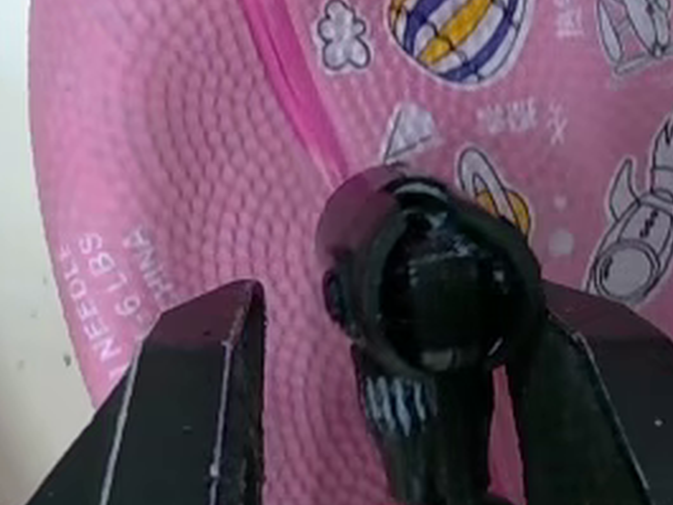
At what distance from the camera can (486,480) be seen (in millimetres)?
91

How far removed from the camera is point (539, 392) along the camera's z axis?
0.09 m

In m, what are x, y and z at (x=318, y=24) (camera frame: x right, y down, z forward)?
(-0.002, -0.026, 0.115)

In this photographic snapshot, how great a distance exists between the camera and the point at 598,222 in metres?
0.12

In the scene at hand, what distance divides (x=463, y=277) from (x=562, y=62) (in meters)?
0.04

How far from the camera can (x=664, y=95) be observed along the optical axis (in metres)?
0.11

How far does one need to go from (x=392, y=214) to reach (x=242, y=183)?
3.0 cm

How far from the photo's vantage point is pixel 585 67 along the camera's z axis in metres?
0.12

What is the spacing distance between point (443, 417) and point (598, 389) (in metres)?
0.02

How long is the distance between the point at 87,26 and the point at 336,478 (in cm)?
5.9

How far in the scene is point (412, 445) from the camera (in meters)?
0.09

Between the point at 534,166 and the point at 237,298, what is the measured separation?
1.64 inches

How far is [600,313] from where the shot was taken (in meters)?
0.09

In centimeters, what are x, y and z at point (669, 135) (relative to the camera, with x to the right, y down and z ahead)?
(3.7, -1.3, 11.3)

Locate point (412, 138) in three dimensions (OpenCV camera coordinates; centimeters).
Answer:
(0.9, -1.3, 11.7)

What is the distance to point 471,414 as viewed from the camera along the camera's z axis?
90mm

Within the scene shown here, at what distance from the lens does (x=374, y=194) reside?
96 millimetres
